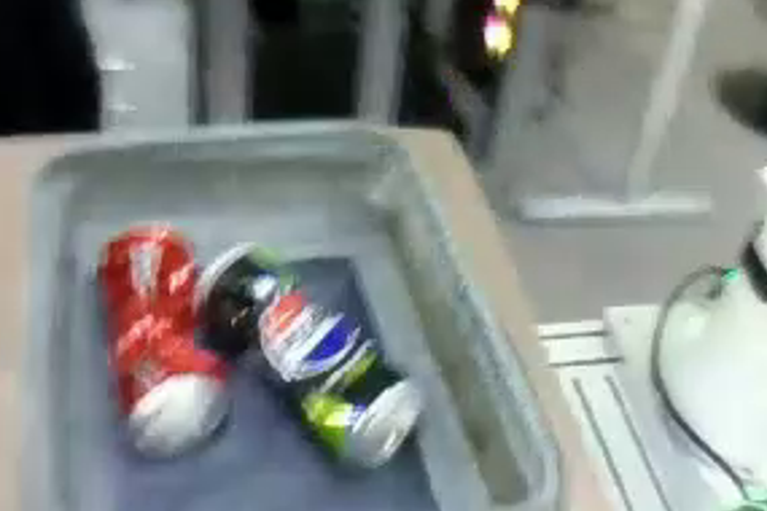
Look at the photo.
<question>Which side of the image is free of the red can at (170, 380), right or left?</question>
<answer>Right.</answer>
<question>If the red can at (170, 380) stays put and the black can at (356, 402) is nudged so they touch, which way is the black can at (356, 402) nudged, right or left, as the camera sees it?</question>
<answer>Left.</answer>
